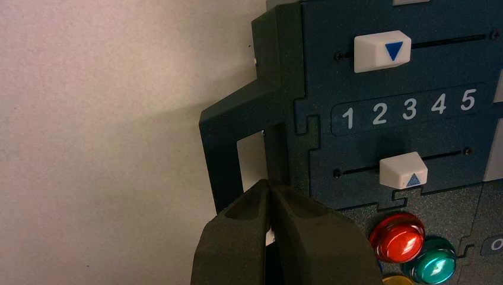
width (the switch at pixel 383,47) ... 1.4 centimeters
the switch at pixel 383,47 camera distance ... 9.6 centimeters
